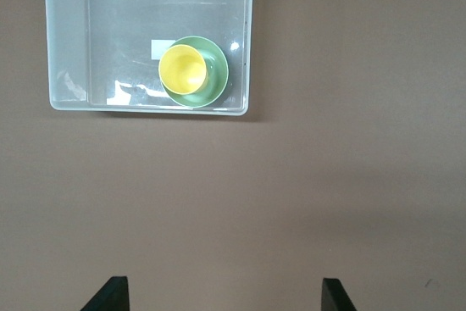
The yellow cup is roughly 7 cm across.
